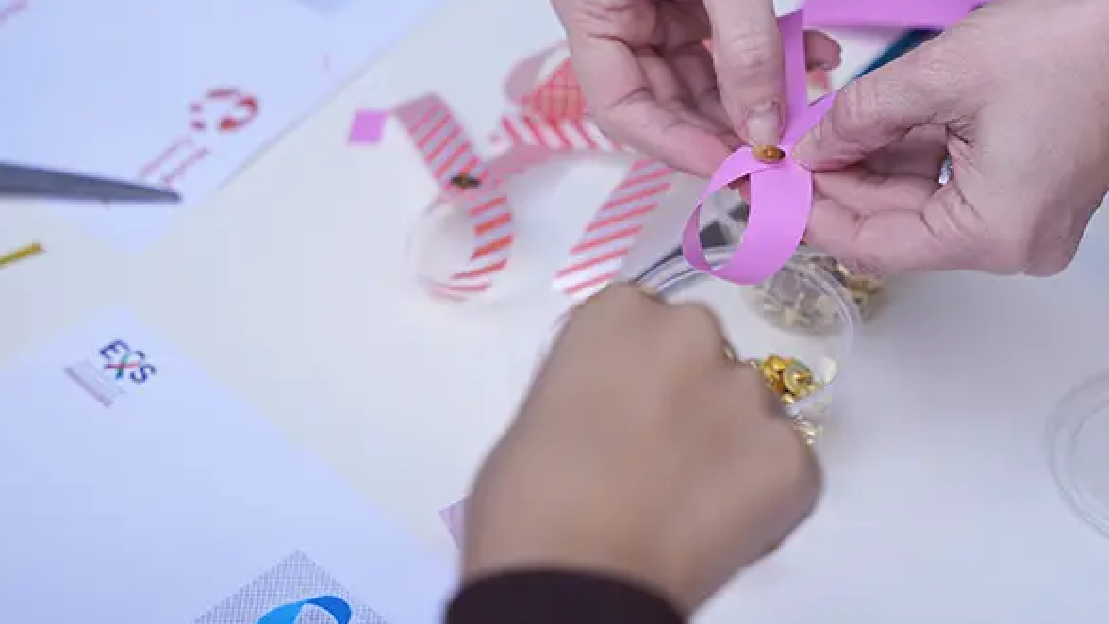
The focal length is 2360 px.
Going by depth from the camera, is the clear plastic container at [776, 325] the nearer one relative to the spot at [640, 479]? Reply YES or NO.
NO
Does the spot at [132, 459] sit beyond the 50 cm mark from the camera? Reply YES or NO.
YES
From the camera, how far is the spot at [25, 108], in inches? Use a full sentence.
The depth of the spot at [25, 108] is 33.1 in.
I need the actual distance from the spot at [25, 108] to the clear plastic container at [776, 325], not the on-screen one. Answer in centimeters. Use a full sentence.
The distance of the spot at [25, 108] from the clear plastic container at [776, 325] is about 28.5 cm.
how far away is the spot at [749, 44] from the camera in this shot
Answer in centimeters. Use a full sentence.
The spot at [749, 44] appears at a camera distance of 73.4 cm.
